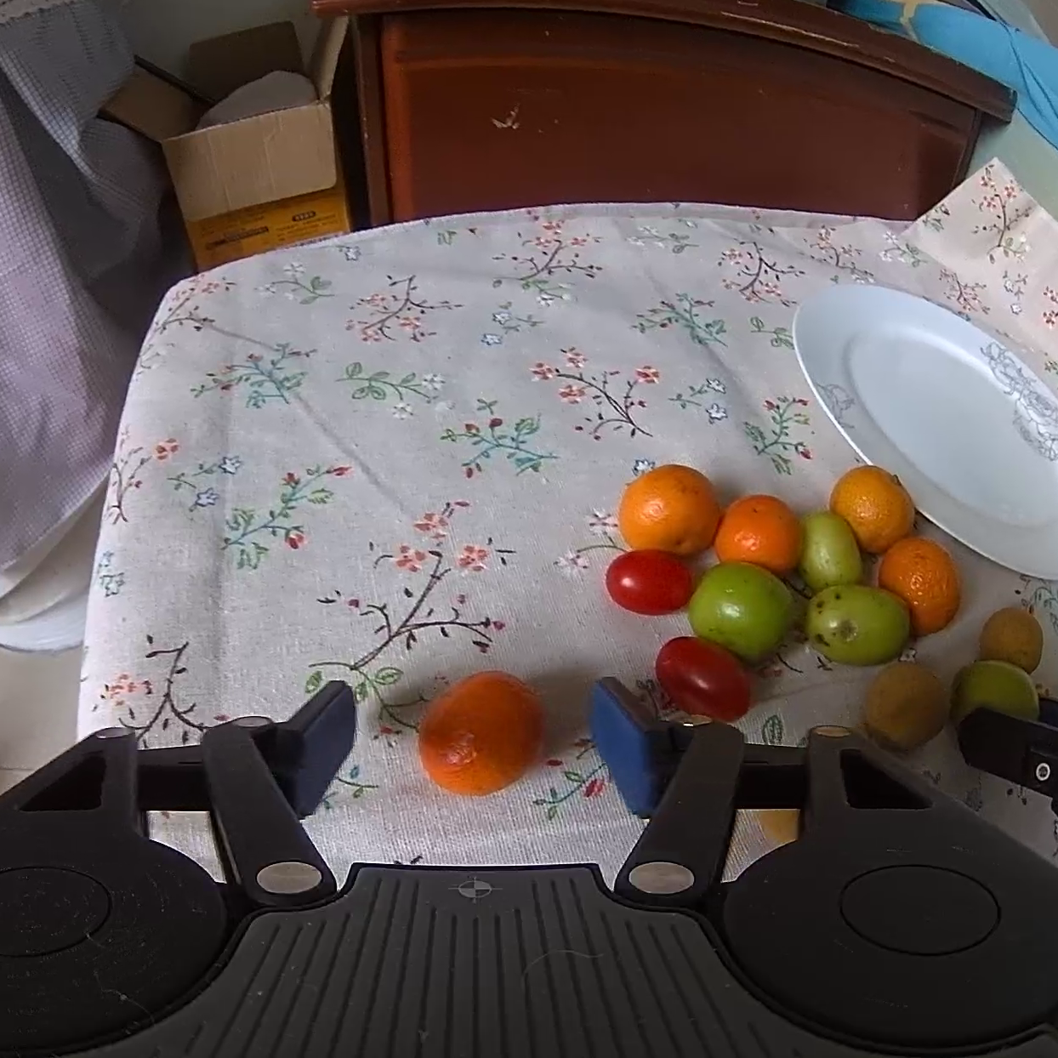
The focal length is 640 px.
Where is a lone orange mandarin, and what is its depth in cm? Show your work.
Location: (481, 731)
Edges: (418, 734), (543, 734)
Apparent size = 543 - 418 = 125 px
Actual size ≈ 3.1 cm
Depth = focal length · actual size / apparent size = 640 · 3.1 / 125 = 15.9 cm
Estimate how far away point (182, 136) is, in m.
0.351
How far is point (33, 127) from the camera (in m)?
0.263
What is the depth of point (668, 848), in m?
0.066
